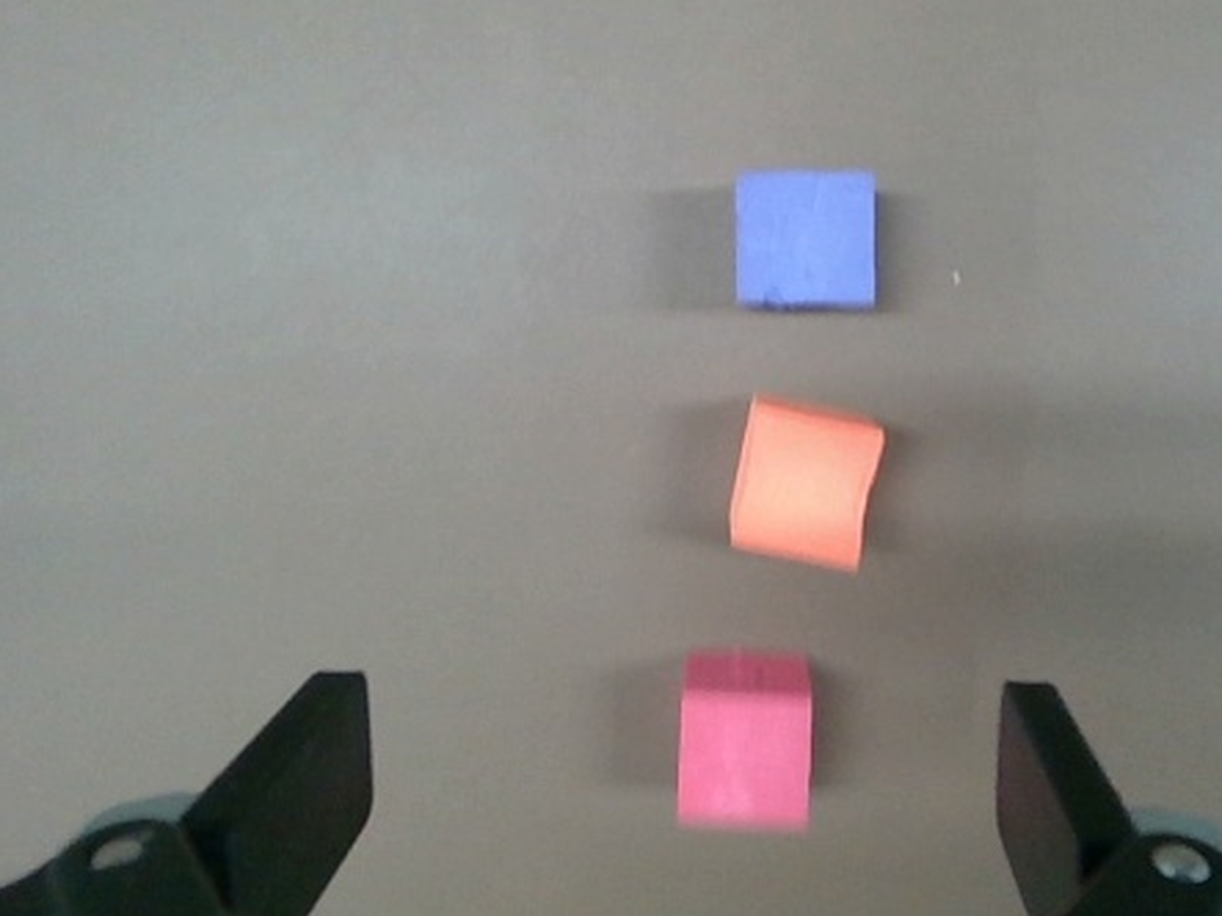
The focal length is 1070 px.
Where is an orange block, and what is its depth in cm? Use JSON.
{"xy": [806, 481], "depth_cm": 49.5}
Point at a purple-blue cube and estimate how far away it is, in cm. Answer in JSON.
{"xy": [806, 235], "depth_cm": 48.0}
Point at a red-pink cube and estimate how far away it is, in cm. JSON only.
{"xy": [746, 740], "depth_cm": 48.6}
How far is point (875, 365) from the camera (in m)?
0.539
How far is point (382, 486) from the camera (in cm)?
53.5
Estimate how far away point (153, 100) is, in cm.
52.8
